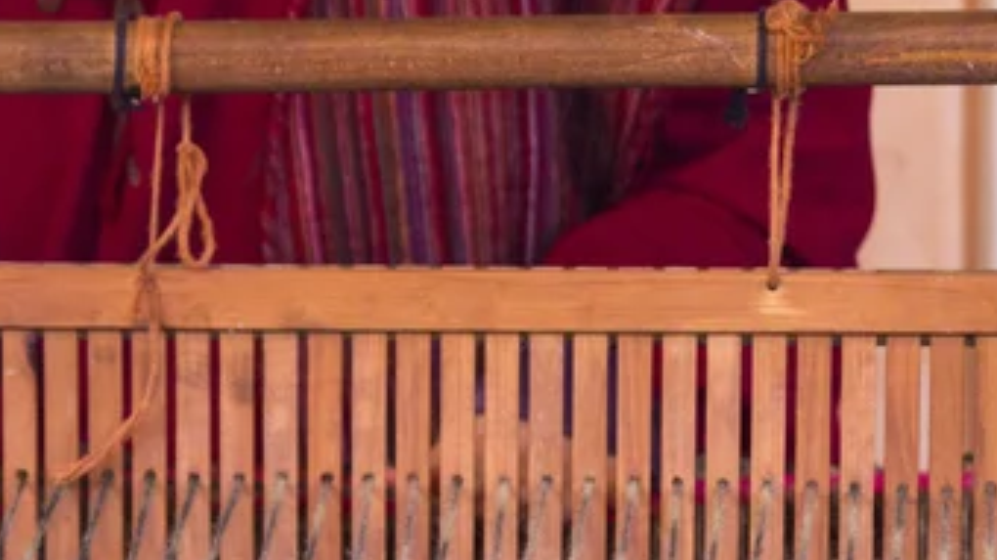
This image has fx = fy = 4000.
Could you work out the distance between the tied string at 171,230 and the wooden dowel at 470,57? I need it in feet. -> 0.4
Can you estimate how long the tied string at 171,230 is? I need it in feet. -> 0.5
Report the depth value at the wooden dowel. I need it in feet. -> 5.0
